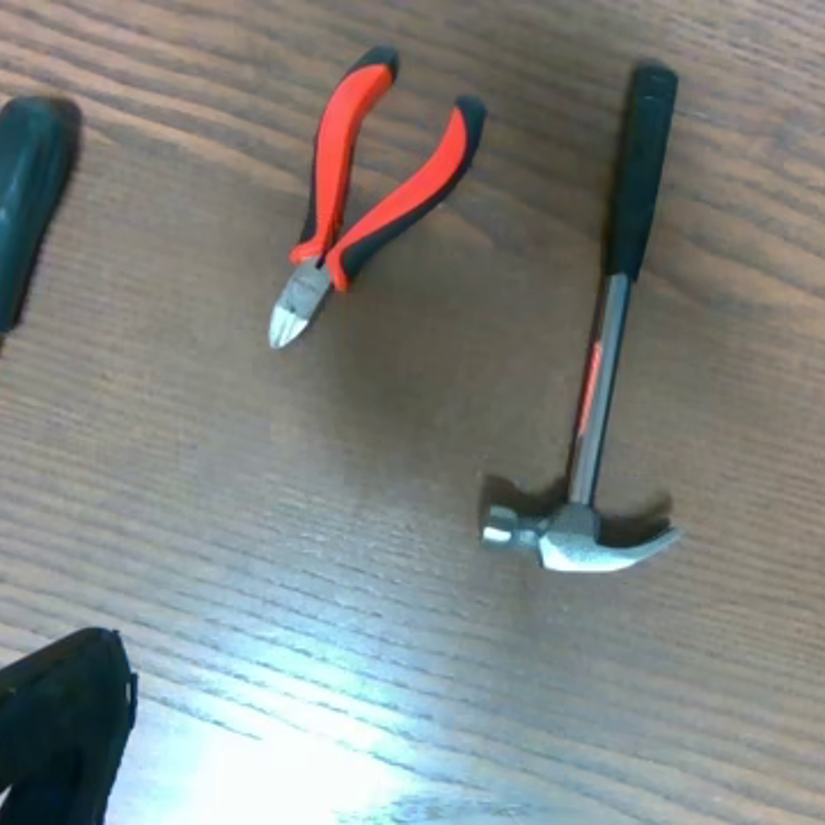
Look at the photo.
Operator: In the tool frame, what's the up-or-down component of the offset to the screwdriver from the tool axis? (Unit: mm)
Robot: 43mm up
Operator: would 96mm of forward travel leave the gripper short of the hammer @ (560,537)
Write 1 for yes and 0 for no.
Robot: 1
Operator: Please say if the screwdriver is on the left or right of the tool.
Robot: left
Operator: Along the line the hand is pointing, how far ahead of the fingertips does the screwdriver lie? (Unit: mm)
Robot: 175mm
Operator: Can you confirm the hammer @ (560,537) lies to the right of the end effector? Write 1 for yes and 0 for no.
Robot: 1
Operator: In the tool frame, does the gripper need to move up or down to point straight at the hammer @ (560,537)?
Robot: down
